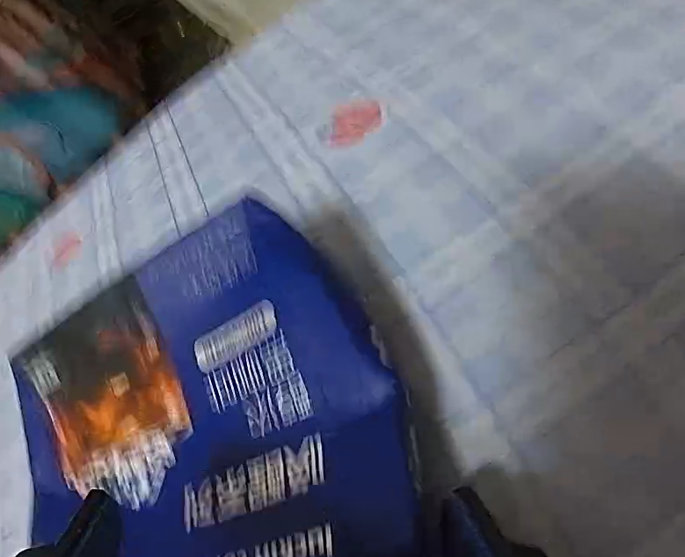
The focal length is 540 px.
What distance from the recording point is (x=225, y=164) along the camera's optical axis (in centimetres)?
24.4

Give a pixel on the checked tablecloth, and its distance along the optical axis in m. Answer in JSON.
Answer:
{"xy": [588, 260], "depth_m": 0.140}

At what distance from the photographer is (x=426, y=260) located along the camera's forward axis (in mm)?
165

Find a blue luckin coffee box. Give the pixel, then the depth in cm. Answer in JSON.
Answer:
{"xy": [228, 498], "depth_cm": 13.1}

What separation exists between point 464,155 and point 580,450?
0.347 feet

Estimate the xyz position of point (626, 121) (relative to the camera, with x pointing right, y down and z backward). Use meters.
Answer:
(0.095, -0.054, -0.158)

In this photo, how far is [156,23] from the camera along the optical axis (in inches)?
18.38

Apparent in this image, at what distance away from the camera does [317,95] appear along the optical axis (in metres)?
0.241

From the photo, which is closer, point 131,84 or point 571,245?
point 571,245

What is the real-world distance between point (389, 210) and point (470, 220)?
0.029 meters

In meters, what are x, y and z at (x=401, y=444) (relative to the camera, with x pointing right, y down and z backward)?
(0.013, 0.036, -0.115)

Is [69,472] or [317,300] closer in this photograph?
[317,300]

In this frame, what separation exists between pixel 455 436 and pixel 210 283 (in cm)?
7.8

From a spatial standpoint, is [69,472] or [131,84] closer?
[69,472]

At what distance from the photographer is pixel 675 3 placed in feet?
0.578

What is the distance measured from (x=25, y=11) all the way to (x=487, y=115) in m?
0.278

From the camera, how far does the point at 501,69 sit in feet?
0.644

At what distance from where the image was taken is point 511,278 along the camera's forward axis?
148mm

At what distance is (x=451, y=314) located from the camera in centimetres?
15.0
